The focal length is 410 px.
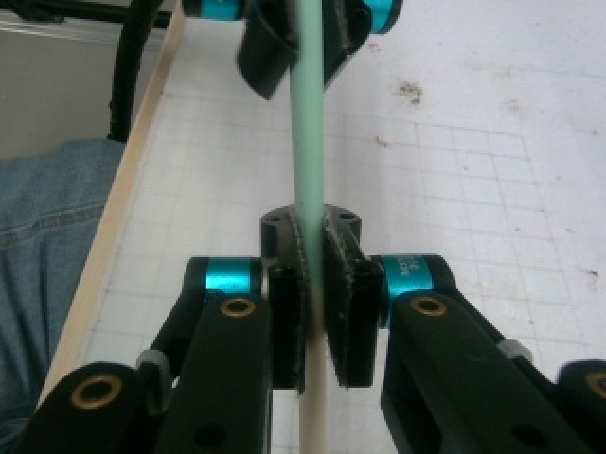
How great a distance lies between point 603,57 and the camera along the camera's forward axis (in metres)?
0.343

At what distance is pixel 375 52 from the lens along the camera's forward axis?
12.35 inches

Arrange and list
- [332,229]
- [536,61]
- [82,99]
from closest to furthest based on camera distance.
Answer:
[332,229]
[536,61]
[82,99]

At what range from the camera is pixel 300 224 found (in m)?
0.100

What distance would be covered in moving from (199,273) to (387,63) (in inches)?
10.75

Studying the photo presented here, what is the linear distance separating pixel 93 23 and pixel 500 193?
1427mm

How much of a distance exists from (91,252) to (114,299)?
0.032 metres

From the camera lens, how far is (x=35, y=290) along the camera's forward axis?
26.6cm

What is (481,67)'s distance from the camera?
1.049 feet

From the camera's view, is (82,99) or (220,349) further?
(82,99)

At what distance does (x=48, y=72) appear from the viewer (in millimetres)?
1129

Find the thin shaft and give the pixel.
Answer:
(305, 142)

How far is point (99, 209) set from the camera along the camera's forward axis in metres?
0.290

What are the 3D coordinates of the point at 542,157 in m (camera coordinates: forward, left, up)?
(0.278, -0.153, 0.044)

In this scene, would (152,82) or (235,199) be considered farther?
(152,82)

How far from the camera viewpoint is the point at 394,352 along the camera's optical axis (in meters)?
0.073

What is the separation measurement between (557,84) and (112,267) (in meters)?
0.332

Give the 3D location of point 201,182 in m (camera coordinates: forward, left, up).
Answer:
(0.233, 0.059, 0.026)
